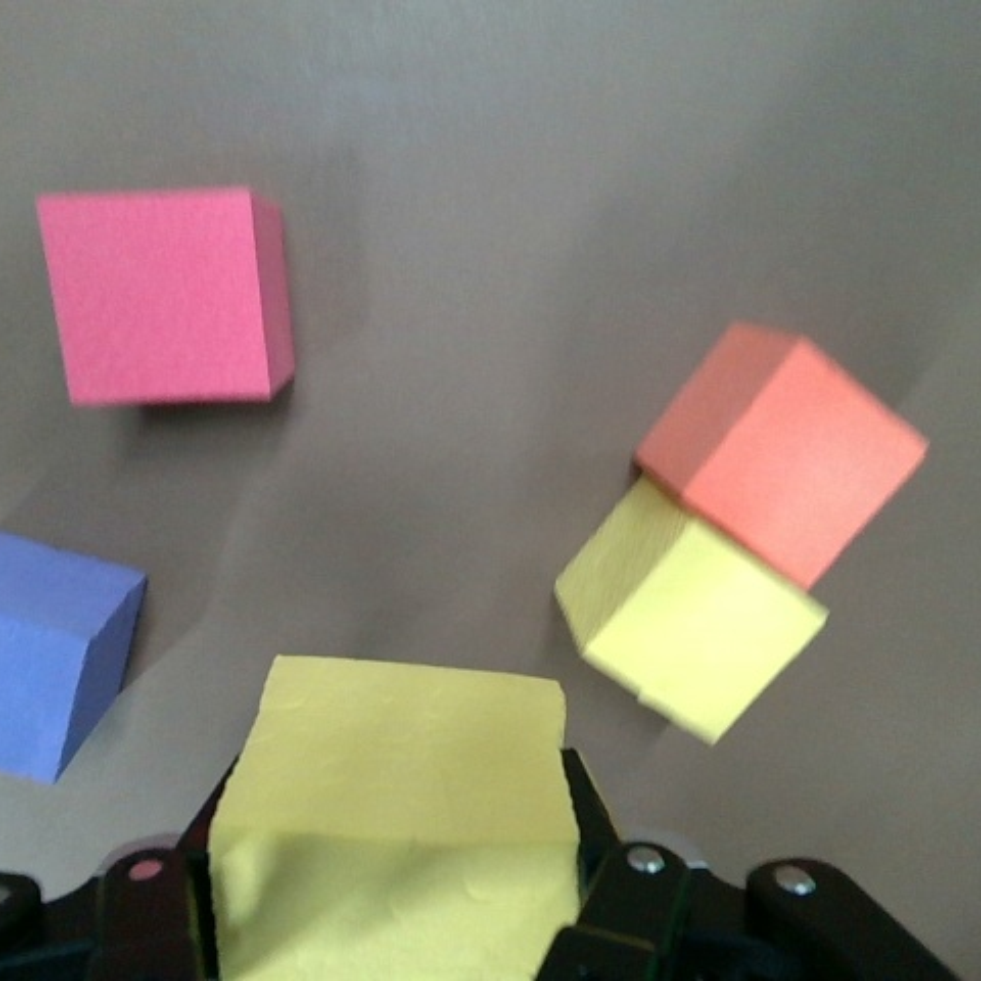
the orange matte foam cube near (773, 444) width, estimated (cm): 7.9
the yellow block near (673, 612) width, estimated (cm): 8.3
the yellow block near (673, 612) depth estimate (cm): 26.7
